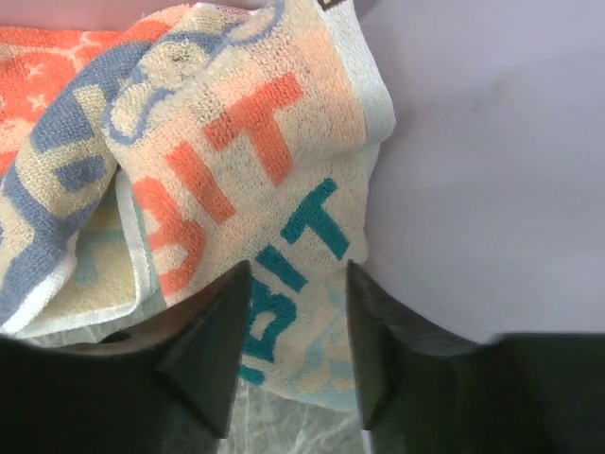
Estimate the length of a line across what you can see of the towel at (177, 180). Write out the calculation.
True size ≈ 14.3 cm
Endpoints: (16, 157), (365, 207)
Apparent size = √((365 - 16)² + (207 - 157)²) = 353 px
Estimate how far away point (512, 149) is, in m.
0.133
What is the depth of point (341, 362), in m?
0.196
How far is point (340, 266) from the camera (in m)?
0.191
